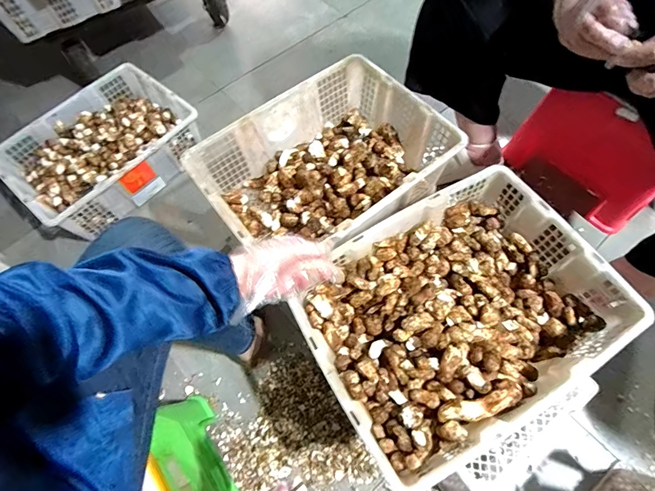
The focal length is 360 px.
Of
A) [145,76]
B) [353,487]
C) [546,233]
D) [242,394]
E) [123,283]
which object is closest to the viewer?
[123,283]

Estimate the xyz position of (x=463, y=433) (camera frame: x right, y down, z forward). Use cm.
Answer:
(19.2, 26.4, 50.9)

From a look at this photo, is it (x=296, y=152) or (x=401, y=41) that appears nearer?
(x=296, y=152)

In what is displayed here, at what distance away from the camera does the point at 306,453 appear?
770 mm

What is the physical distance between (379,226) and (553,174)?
26.81 inches

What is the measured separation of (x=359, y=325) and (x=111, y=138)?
0.885 meters

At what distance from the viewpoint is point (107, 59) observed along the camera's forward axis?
1.383 metres

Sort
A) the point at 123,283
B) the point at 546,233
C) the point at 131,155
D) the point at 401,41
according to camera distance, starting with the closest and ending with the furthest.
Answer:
the point at 123,283 → the point at 546,233 → the point at 131,155 → the point at 401,41

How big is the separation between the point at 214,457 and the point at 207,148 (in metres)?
0.622

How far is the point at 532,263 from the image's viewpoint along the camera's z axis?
0.682 meters

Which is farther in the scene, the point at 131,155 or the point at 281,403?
the point at 131,155

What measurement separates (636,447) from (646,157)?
64.0cm

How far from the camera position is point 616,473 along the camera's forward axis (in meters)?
0.744

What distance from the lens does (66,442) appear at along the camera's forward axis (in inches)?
15.61

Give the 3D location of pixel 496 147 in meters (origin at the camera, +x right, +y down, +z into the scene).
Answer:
(0.461, -0.267, 0.985)

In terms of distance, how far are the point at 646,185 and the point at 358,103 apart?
2.312 ft

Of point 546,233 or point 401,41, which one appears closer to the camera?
point 546,233

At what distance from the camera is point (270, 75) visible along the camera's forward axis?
1313 mm

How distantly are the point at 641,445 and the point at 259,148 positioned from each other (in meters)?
1.061

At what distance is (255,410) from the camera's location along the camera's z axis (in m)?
0.819

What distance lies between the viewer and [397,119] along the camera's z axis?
826 millimetres

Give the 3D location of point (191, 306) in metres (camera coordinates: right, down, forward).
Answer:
(-0.150, 0.067, 0.399)

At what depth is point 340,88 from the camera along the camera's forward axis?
866 millimetres
